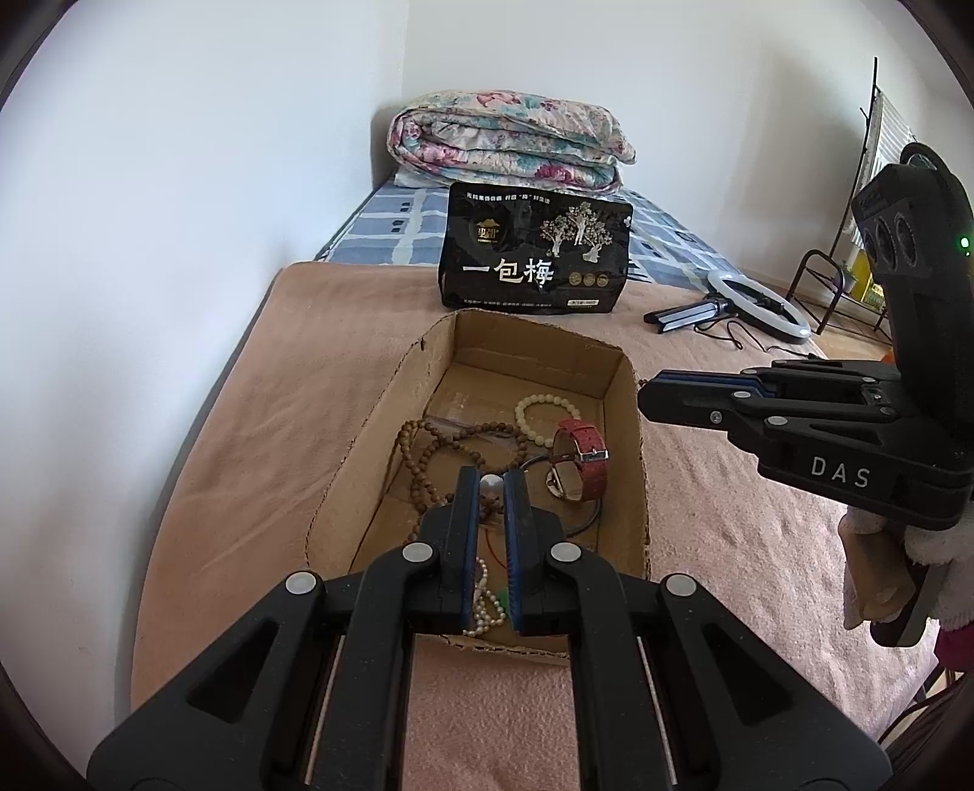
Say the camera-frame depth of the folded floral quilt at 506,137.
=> Depth: 908 mm.
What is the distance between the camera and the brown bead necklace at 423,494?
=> Around 256 mm.
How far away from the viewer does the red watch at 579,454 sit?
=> Somewhere near 232 mm.
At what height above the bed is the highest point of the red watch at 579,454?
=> Its top is 58 mm up.
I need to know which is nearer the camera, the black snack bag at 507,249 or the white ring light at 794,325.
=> The closer one is the black snack bag.
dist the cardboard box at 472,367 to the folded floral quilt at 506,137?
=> ~879 mm
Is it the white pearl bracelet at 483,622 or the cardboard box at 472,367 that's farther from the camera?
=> I think the cardboard box.
